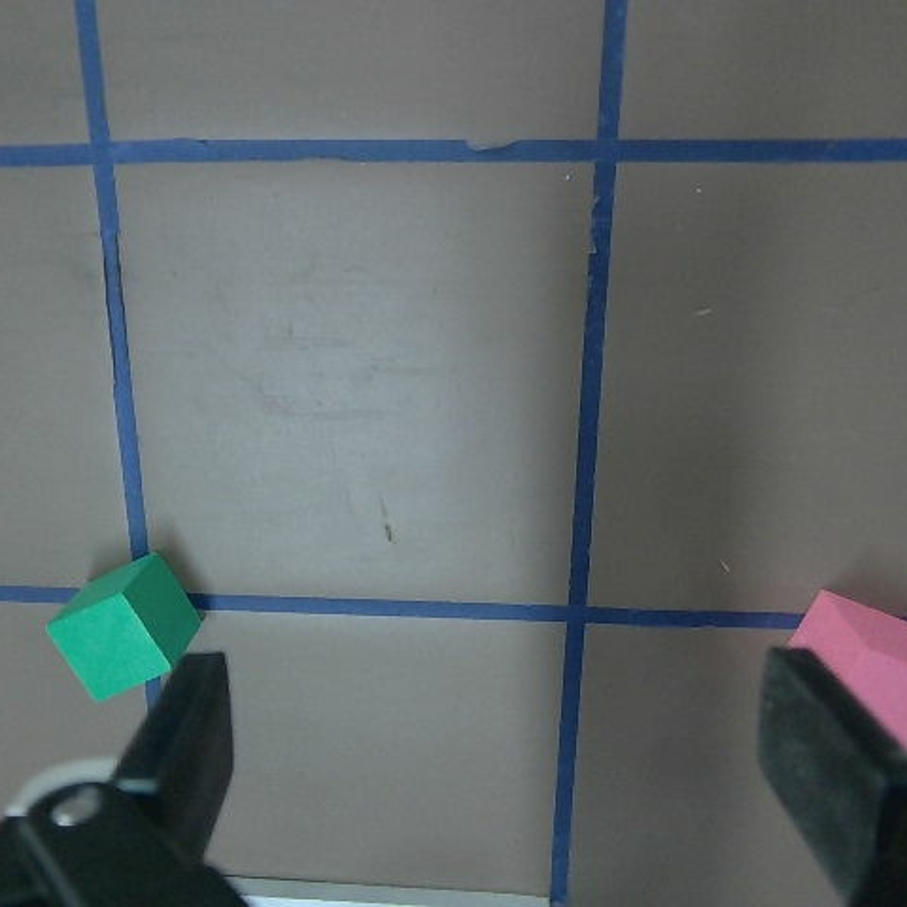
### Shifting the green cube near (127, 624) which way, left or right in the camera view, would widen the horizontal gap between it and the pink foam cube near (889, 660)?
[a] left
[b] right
a

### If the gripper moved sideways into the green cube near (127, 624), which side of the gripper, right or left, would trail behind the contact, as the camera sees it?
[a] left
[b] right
b

